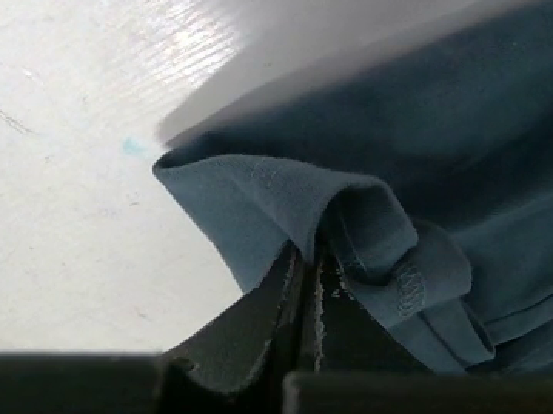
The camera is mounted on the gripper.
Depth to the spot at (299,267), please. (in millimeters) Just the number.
124

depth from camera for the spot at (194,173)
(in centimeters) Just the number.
16.6

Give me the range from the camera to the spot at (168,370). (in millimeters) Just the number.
39

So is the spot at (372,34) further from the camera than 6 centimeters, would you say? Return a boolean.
true

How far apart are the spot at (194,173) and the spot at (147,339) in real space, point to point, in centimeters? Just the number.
10.2

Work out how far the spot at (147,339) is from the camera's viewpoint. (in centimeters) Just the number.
24.3

